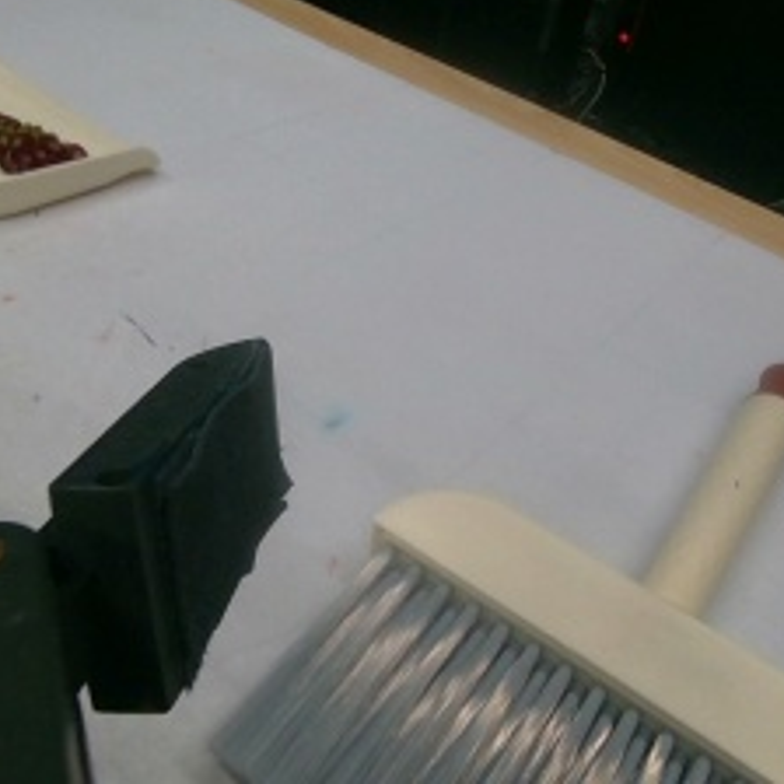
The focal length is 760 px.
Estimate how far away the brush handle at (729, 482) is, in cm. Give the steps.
True size ≈ 1.9 cm
Opposite edges: (708, 471), (760, 500)
Apparent size = √((760 − 708)² + (500 − 471)²) = 60 px
Distance = focal length × true size / apparent size = 760 × 1.9 / 60 = 24.1 cm
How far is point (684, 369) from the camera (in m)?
0.331
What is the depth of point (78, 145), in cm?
37.0
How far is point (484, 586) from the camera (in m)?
0.204
